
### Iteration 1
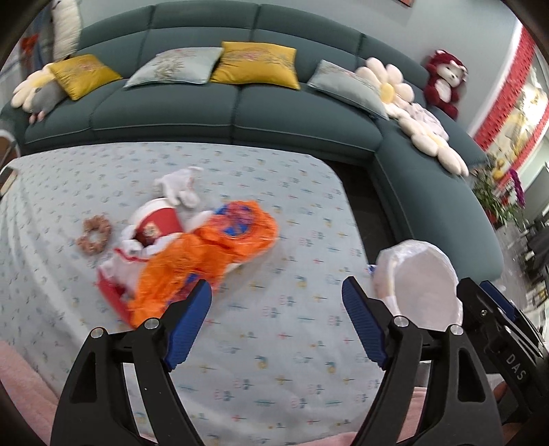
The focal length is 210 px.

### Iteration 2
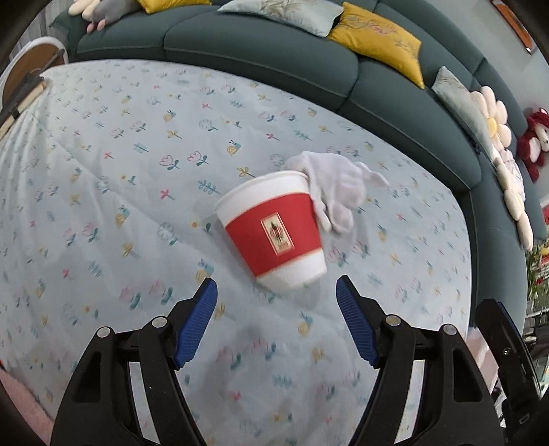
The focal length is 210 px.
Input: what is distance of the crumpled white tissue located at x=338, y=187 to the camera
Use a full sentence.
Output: Looking through the camera, the crumpled white tissue located at x=338, y=187 is about 18.3 centimeters away.
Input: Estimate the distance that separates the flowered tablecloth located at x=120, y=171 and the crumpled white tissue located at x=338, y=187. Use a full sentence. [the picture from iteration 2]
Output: A string stretched from the flowered tablecloth located at x=120, y=171 to the crumpled white tissue located at x=338, y=187 would measure 22.0 centimeters.
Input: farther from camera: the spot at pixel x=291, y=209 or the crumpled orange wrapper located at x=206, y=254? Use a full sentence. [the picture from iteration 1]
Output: In terms of distance to the camera, between the spot at pixel x=291, y=209 and the crumpled orange wrapper located at x=206, y=254 the larger belongs to the spot at pixel x=291, y=209.
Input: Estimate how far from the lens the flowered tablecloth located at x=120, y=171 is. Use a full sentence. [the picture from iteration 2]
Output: The flowered tablecloth located at x=120, y=171 is at a depth of 17.4 centimeters.
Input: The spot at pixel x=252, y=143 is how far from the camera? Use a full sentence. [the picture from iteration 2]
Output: The spot at pixel x=252, y=143 has a depth from the camera of 22.6 centimeters.
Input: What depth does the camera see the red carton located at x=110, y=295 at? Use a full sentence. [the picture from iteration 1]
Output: The depth of the red carton located at x=110, y=295 is 20.1 centimeters.
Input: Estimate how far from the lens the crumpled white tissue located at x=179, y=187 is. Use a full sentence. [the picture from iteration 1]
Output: Relative to the camera, the crumpled white tissue located at x=179, y=187 sits at a depth of 32.2 centimeters.
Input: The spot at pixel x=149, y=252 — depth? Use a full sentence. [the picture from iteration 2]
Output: The z-distance from the camera to the spot at pixel x=149, y=252 is 15.8 centimeters.
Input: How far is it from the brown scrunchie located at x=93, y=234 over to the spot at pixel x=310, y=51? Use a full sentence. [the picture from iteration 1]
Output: The straight-line distance between the brown scrunchie located at x=93, y=234 and the spot at pixel x=310, y=51 is 141.0 centimeters.
